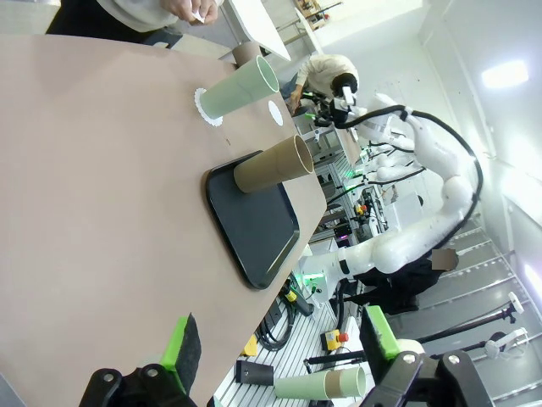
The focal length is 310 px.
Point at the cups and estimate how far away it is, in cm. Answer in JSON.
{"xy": [239, 87], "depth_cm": 59.1}
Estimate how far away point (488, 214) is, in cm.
435.1
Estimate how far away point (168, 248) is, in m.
0.436
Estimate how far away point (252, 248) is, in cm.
63.7
